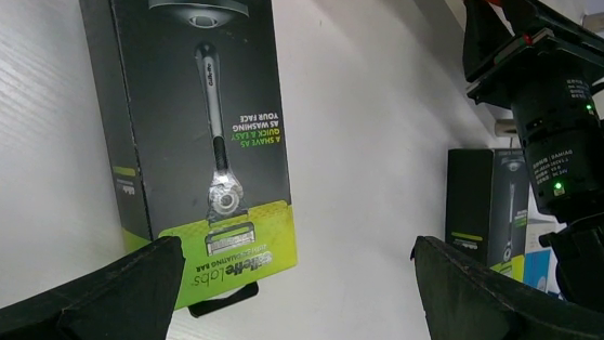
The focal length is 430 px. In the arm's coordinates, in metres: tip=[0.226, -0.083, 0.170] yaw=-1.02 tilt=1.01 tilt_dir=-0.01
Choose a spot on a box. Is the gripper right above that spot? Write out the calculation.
Box: pixel (183, 49)
Spot straight below the gripper: (176, 215)
Error right in the picture ≈ 0.006 m
Error up in the picture ≈ 0.089 m
Picture right, in the arm's axes = (cos(yaw), sin(yaw)) = (cos(-1.02), sin(-1.02)) = (0.523, -0.852)
Picture up, in the arm's axes = (-sin(yaw), cos(yaw)) = (0.852, 0.523)
Move = error right * picture right + error up * picture up = 0.006 * (0.523, -0.852) + 0.089 * (0.852, 0.523) = (0.079, 0.041) m
Target = tip + move = (0.226, -0.083) + (0.079, 0.041) = (0.305, -0.042) m
Length of the move = sqrt(0.079^2 + 0.041^2) = 0.089 m
Lined up (within 0.02 m)? 0.089 >= 0.02, so no
